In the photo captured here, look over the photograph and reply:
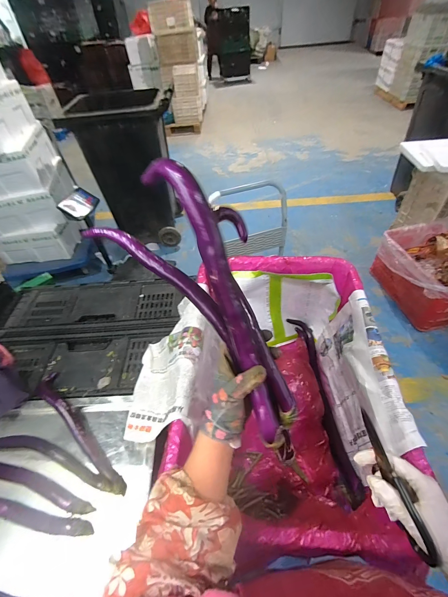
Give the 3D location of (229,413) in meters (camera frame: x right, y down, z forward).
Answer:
(0.007, 0.149, 0.356)

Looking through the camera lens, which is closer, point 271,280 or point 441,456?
point 271,280

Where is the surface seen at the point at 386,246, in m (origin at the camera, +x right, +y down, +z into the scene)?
(1.018, -0.324, 1.729)

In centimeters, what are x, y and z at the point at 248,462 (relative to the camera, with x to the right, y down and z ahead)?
(6.5, 43.1, 72.2)

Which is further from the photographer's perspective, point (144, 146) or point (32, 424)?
point (144, 146)

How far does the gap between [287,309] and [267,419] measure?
573 mm

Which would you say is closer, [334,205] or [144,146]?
[144,146]

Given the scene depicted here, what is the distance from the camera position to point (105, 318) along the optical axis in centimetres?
82.0

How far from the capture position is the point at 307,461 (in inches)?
25.21

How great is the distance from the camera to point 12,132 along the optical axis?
5.149ft

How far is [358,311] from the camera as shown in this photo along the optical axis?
65.7 centimetres

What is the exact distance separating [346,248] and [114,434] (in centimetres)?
191.9

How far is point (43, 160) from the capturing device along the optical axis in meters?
1.752

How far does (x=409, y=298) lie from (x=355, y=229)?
31.29 inches

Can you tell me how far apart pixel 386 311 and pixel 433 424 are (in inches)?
28.25

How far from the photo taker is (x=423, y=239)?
1.723m

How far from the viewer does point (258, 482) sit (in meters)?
0.680

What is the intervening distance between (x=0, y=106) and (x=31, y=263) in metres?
0.874

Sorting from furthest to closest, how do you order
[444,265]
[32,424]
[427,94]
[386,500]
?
1. [427,94]
2. [444,265]
3. [32,424]
4. [386,500]

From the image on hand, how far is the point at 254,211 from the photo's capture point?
2465 mm

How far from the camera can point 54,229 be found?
177.5cm

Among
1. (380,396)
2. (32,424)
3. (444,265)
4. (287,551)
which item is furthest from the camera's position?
(444,265)

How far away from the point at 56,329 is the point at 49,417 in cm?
25.6
